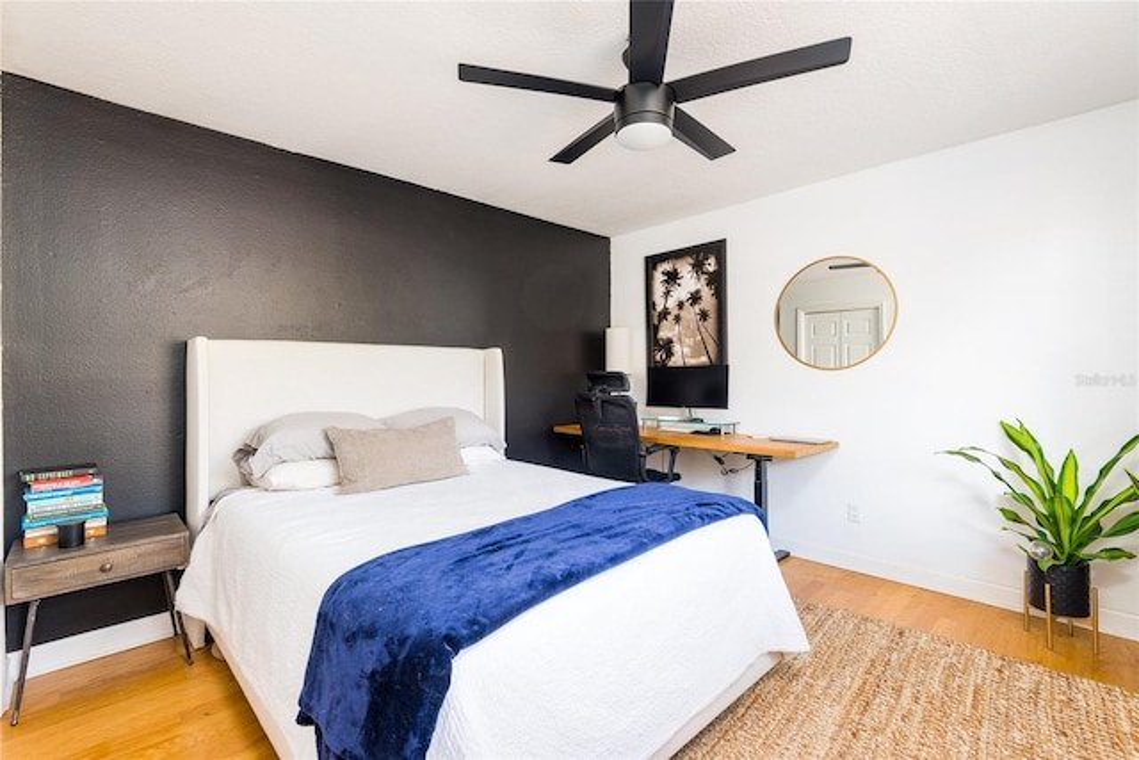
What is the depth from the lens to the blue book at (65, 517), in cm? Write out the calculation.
Edge pixels: (21, 523), (109, 512)
True span parallel to the image plane ≈ 34.6 cm
Span in the image = √((109 - 21)² + (523 - 512)²) = 89 px
Focal length ≈ 520 px
Distance = focal length · true span / span in the image = 520 · 34.6 / 89 = 202.2 cm
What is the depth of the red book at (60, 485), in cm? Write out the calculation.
Edge pixels: (29, 488), (99, 479)
True span parallel to the image plane ≈ 28.2 cm
Span in the image = √((99 - 29)² + (488 - 479)²) = 71 px
Distance = focal length · true span / span in the image = 520 · 28.2 / 71 = 206.5 cm
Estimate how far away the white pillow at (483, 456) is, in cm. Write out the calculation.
Edge pixels: (465, 464), (503, 454)
True span parallel to the image plane ≈ 23.1 cm
Span in the image = √((503 - 465)² + (464 - 454)²) = 39 px
Distance = focal length · true span / span in the image = 520 · 23.1 / 39 = 308.0 cm
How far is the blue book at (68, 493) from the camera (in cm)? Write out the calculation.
Edge pixels: (22, 496), (104, 488)
True span parallel to the image plane ≈ 32.2 cm
Span in the image = √((104 - 22)² + (496 - 488)²) = 82 px
Distance = focal length · true span / span in the image = 520 · 32.2 / 82 = 204.2 cm
